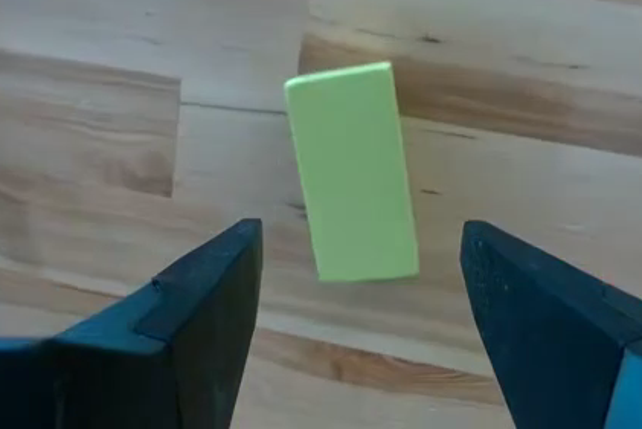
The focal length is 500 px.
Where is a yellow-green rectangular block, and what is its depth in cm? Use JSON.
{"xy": [353, 173], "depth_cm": 14.2}
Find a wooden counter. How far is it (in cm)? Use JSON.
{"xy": [566, 61], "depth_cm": 15.2}
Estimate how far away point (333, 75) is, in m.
0.135
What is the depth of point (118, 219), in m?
0.189
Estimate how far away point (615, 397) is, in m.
0.061
